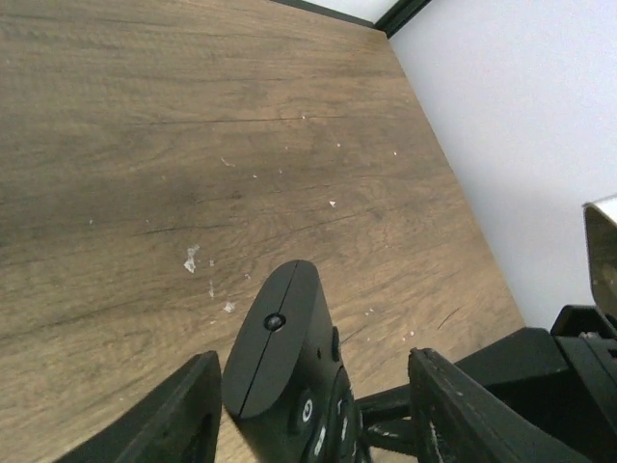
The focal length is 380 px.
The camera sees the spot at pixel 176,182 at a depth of 29.7 cm.
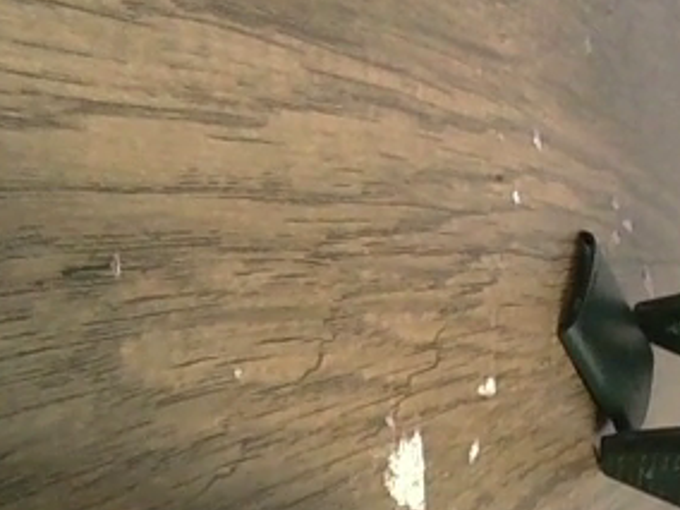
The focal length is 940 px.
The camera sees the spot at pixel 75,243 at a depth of 12.1 cm.
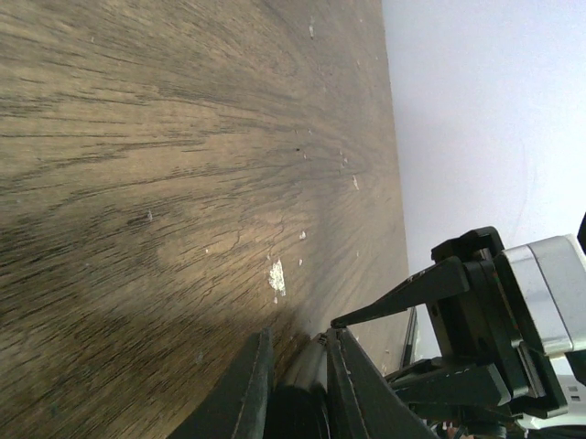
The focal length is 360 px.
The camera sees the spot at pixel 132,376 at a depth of 9.4 cm.
